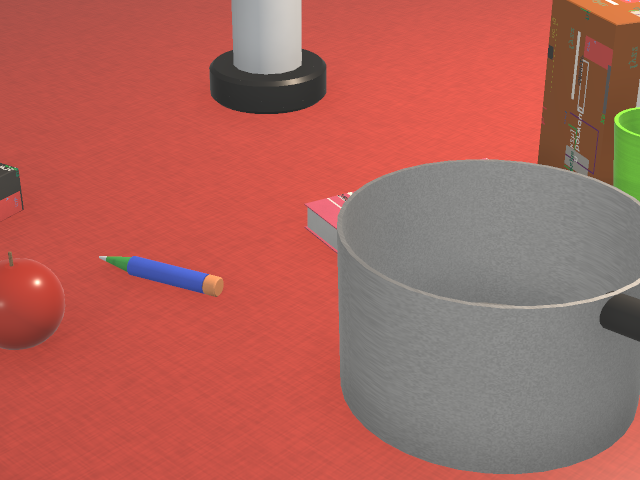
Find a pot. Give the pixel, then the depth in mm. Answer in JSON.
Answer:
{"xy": [487, 355], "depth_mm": 654}

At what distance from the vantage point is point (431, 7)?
1529mm

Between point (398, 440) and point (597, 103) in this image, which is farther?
point (597, 103)

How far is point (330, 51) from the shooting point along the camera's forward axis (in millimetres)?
1374

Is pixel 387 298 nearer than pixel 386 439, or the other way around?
pixel 387 298

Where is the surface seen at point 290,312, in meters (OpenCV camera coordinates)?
(-0.021, 0.053, 0.856)

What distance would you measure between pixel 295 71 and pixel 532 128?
247 mm

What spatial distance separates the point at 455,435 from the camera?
2.251 feet

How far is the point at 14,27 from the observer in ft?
4.775

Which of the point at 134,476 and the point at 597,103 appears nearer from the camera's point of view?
the point at 134,476

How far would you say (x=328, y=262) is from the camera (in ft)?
3.026

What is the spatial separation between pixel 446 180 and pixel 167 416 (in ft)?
0.816

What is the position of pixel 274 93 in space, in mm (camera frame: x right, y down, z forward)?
(-46, -147, 1185)

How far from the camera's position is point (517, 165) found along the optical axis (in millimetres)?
809

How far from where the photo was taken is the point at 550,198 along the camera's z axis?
810 millimetres

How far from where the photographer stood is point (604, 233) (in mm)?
789

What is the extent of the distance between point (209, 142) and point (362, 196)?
39.2cm

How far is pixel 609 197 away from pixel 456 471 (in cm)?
21.4
